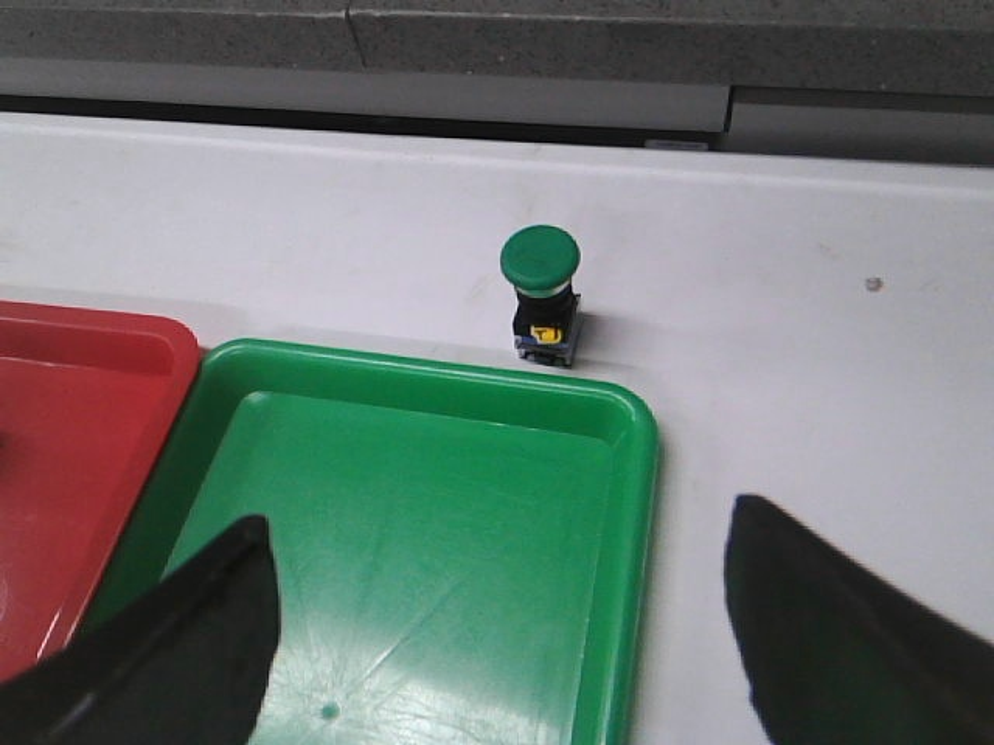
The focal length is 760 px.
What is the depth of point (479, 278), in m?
0.457
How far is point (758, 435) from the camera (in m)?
0.383
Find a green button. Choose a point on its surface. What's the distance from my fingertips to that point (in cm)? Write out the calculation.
Where the fingertips would meet: at (511, 564), depth ≈ 11.7 cm
Green button: at (539, 256), depth ≈ 36.2 cm
Ahead = object depth − fingertip depth = 36.2 − 11.7 = 24.5 cm
Right of the fingertips ≈ 2.0 cm
Down from the fingertips ≈ -7.8 cm
Total distance = √(ahead² + right² + down²) = √(24.5² + 2.0² + (-7.8)²) = 25.8 cm
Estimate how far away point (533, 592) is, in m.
0.355
